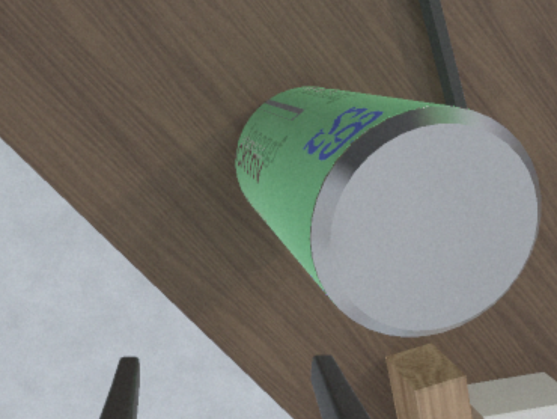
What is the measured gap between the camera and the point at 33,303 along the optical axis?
1134mm

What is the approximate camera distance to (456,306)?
16.9 centimetres

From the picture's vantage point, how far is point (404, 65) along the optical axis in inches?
10.89

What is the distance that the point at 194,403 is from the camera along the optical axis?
1287 millimetres

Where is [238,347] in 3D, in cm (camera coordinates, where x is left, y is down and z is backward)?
(2.2, 7.1, -29.3)

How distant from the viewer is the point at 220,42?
0.827 feet

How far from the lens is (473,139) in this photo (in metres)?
0.16

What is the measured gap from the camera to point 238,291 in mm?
285

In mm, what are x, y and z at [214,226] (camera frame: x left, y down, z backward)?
(32, 9, -273)

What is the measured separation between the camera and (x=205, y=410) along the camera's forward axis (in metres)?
1.30
